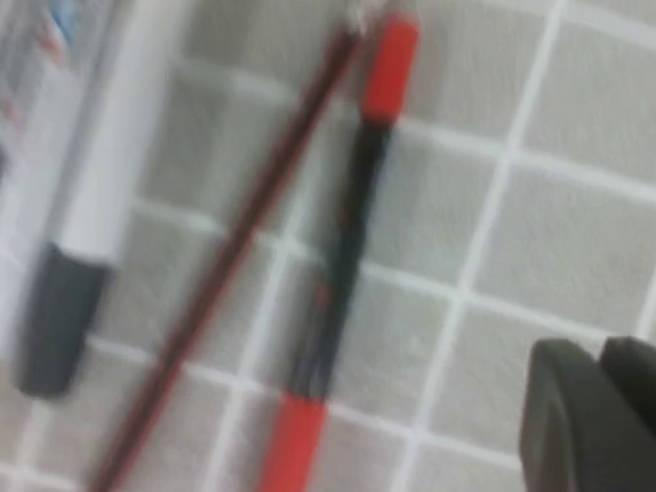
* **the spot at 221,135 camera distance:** 21 cm
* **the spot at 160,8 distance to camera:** 20 cm
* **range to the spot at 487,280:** 22 cm
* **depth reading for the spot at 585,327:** 22 cm
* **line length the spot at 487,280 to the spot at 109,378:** 11 cm
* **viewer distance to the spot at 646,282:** 22 cm
